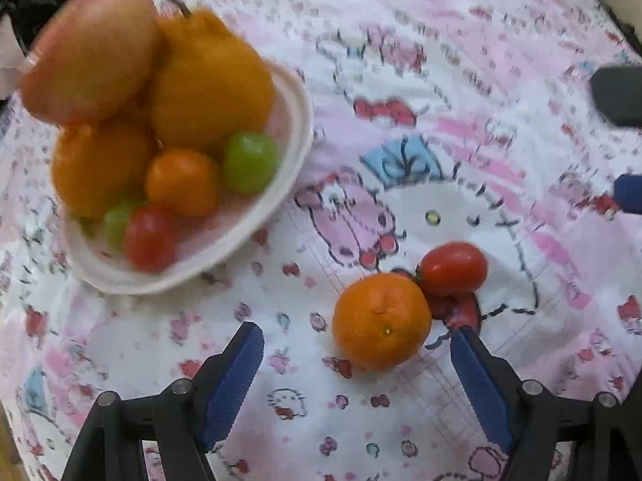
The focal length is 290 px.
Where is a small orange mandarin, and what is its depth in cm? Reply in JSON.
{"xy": [381, 316], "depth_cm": 11.4}
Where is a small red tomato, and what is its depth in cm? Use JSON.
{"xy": [452, 269], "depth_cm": 13.7}
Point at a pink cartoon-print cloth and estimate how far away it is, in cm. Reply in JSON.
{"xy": [447, 69], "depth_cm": 20.6}
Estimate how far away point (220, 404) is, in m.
0.071
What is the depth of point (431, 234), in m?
0.163
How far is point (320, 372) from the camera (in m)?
0.136
